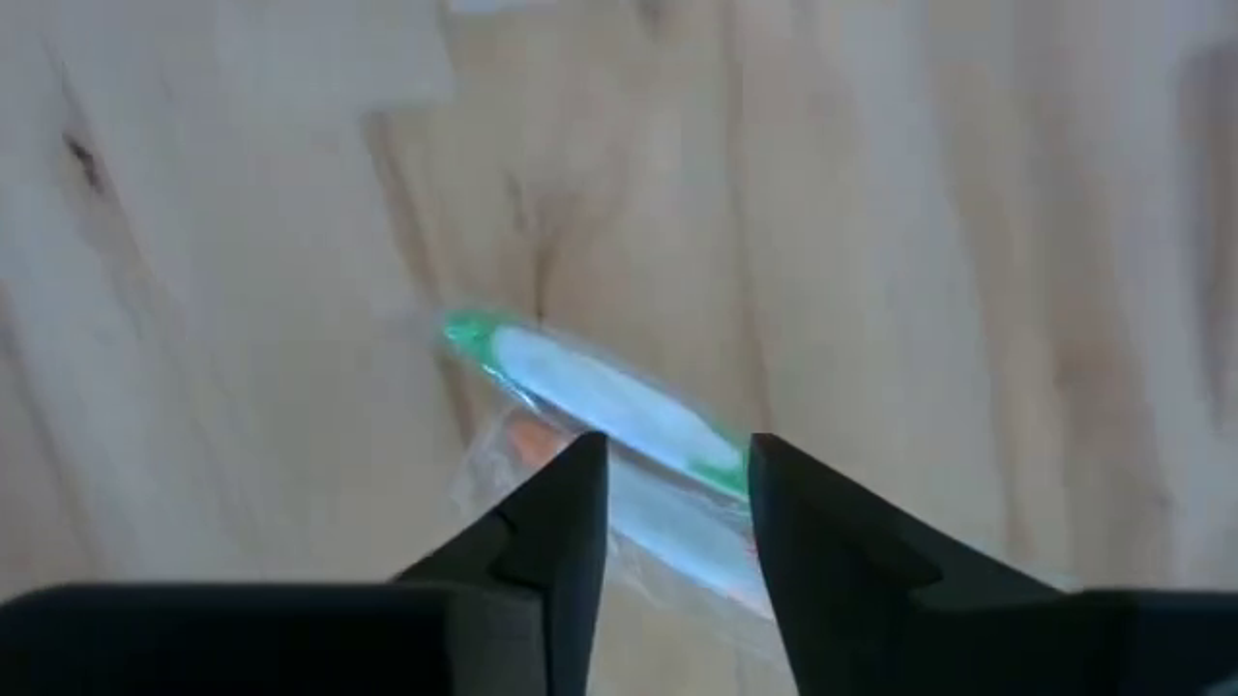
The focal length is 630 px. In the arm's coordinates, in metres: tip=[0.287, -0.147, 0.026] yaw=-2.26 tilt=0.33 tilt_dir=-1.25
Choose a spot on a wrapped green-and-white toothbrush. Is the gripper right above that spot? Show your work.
Wrapped green-and-white toothbrush: at (589, 395)
Spot straight below the gripper: (639, 420)
Offset right in the image ≈ -0.011 m
Offset up in the image ≈ 0.006 m
Image right, in the arm's axes = (cos(yaw), sin(yaw)) = (cos(-2.26), sin(-2.26)) = (-0.636, -0.772)
Image up, in the arm's axes = (-sin(yaw), cos(yaw)) = (0.772, -0.636)
Move = offset right × image right + offset up × image up = -0.011 × (-0.636, -0.772) + 0.006 × (0.772, -0.636) = (0.012, 0.005) m
Goal = tip + move = (0.287, -0.147) + (0.012, 0.005) = (0.299, -0.142) m
Distance to move = √(0.012² + 0.005²) = 0.013 m
Lined up (within 0.02 m)? 0.013 < 0.02, so yes
